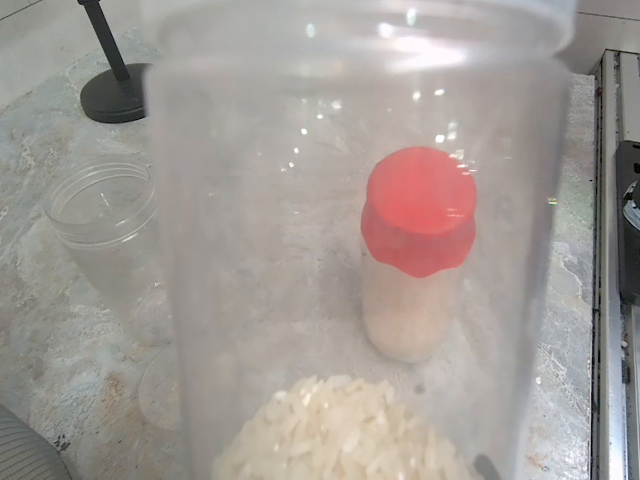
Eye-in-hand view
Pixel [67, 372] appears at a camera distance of 12.4in.
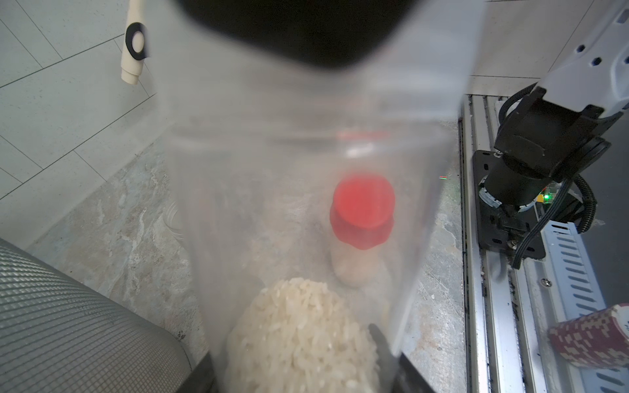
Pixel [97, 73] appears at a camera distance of 18.4in.
